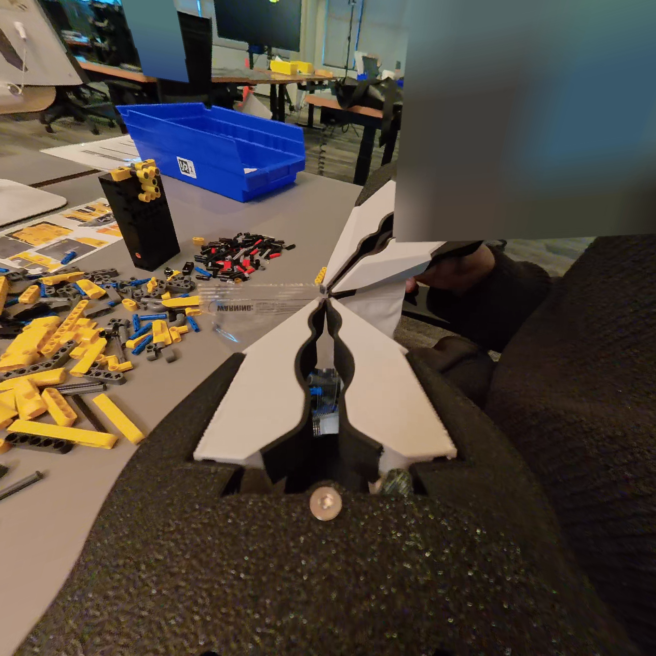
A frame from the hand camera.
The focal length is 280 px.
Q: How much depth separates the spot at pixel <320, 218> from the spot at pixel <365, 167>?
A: I'd say 117.1cm.
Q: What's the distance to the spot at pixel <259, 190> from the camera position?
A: Roughly 54.0cm from the viewpoint.
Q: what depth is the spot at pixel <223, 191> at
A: Looks like 52.5cm.
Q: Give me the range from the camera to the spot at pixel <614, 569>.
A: Maybe 12.2cm.
